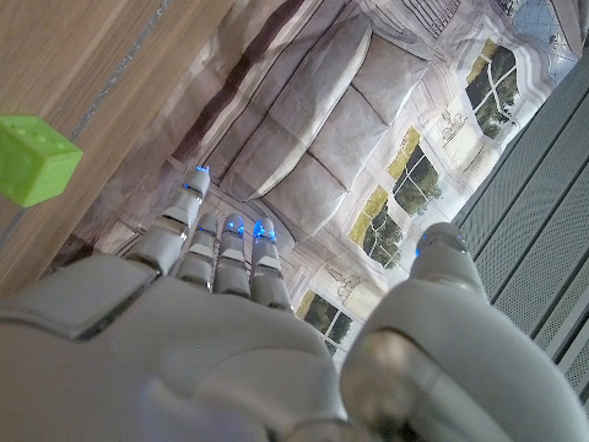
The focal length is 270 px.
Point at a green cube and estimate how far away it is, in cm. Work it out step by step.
Location: (26, 158)
Opposite edges: (0, 192), (46, 124)
Span in pixels = sqrt((46 - 0)^2 + (192 - 124)^2) = 82 px
Actual span ≈ 7.3 cm
Depth = focal length * actual span / span in pixels = 270 * 7.3 / 82 = 24.0 cm
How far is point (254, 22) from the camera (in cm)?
61.1
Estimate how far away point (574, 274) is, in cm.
111.5
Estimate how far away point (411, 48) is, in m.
0.69
